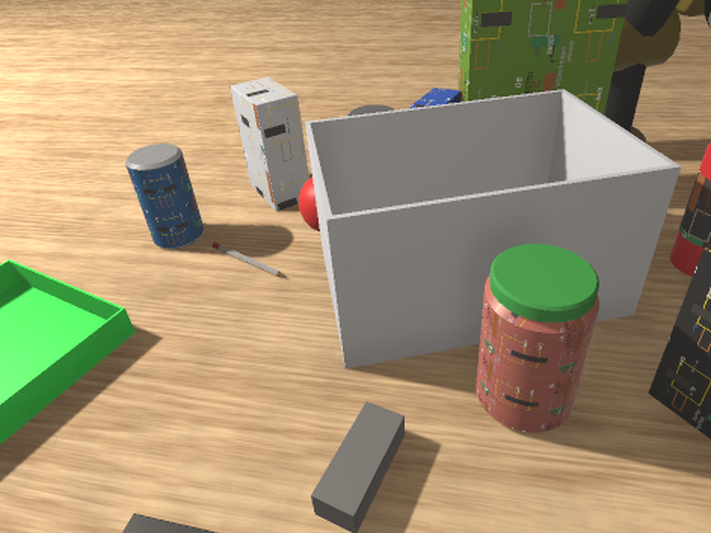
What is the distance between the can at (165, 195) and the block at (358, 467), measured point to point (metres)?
~0.405 meters
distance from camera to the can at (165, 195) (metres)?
~0.628 meters
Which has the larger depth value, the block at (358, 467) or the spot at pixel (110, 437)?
the spot at pixel (110, 437)
